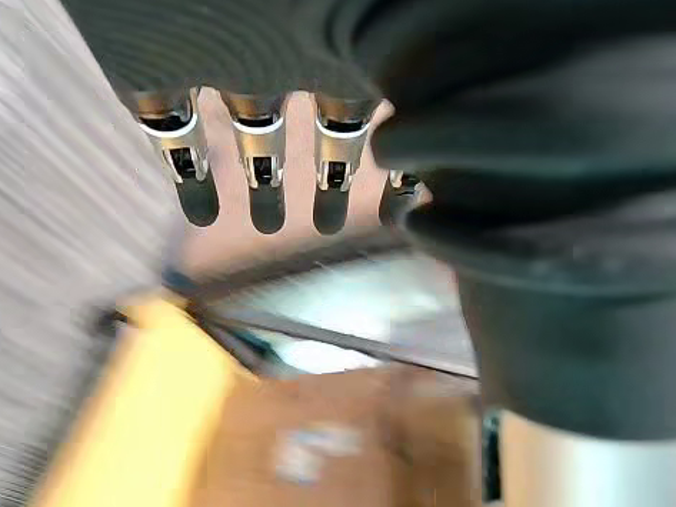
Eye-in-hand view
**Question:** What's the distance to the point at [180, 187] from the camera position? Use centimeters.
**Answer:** 14.2

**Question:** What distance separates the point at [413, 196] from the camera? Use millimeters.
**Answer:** 148

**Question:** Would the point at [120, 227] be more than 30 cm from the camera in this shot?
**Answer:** yes

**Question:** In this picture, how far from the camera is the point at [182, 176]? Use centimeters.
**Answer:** 13.3

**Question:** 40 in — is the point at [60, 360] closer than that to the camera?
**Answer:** yes

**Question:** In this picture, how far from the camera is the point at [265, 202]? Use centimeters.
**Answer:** 16.7

